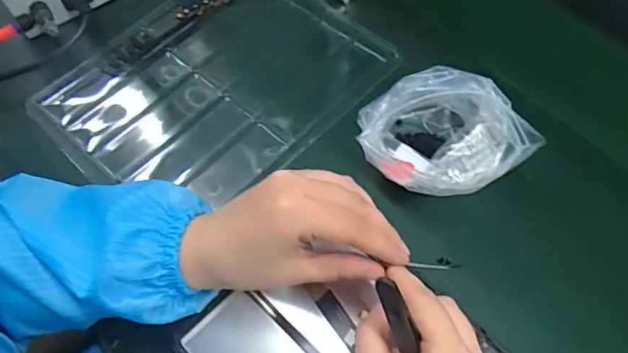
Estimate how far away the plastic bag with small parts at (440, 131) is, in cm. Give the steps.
Endpoints: (385, 176), (500, 90)
Real span ~ 11.3 cm
Span in pixels = sqrt((500 - 385)**2 + (176 - 90)**2) = 144 px
Focal length ~ 520 px
Distance from the camera = focal length * real span / span in pixels = 520 * 11.3 / 144 = 40.8 cm
